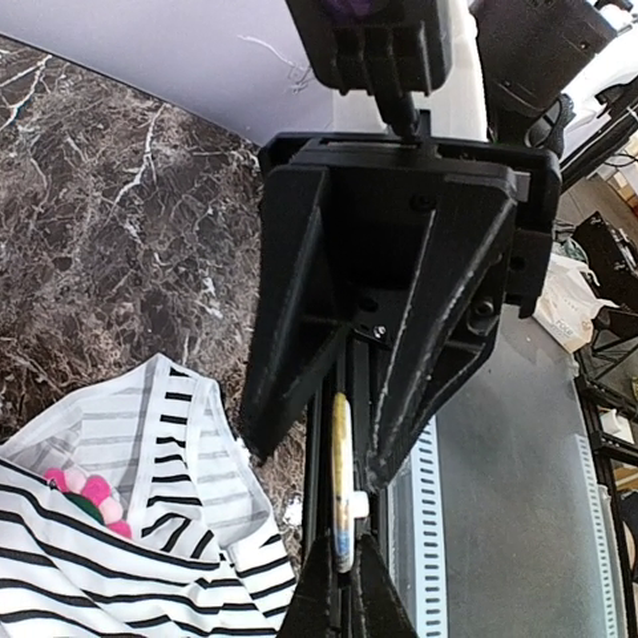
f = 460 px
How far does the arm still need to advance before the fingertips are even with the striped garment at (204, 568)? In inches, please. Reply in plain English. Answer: Depth-wise, along the approach, the striped garment at (204, 568) lies in front of the fingers by 3.6 in.
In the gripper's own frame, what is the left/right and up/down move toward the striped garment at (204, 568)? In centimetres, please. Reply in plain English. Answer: In the gripper's own frame, pointing the fingers straight at the striped garment at (204, 568) calls for a shift of 7.5 cm to the left and 14.6 cm down.
